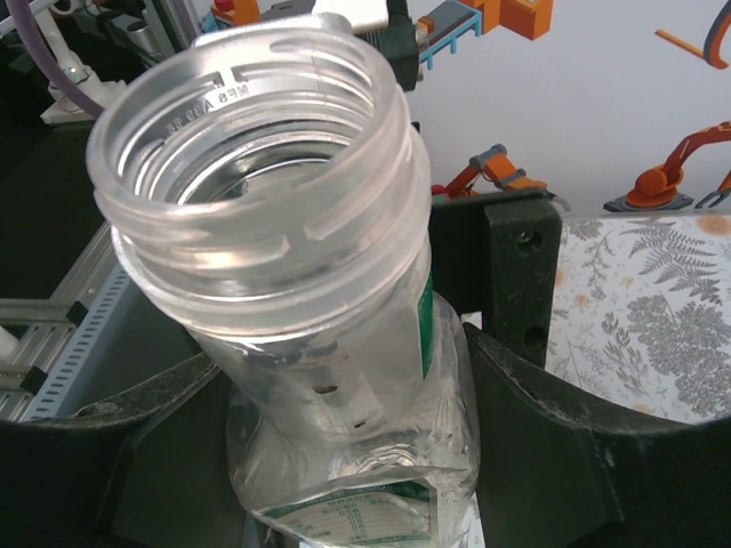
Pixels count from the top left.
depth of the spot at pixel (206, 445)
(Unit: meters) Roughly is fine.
It's roughly 0.09 meters from the lens.
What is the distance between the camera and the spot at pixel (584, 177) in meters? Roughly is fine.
Estimated at 0.66 meters.
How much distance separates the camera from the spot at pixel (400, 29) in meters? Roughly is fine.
0.20 meters, roughly.
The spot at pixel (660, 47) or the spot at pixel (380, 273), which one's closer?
The spot at pixel (380, 273) sits closer.
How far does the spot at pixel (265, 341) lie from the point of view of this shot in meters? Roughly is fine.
Looks like 0.07 meters.
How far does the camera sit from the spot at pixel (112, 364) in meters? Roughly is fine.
Around 0.60 meters.
